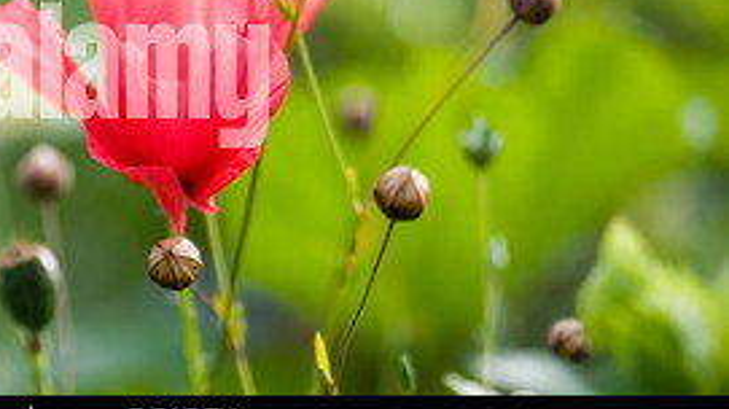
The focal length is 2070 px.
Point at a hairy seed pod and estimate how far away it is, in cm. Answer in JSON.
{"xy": [28, 283], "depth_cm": 28.9}
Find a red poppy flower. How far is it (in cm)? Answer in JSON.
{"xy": [162, 71], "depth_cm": 27.9}
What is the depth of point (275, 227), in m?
0.428
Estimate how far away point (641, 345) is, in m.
0.345
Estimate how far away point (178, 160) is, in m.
0.277
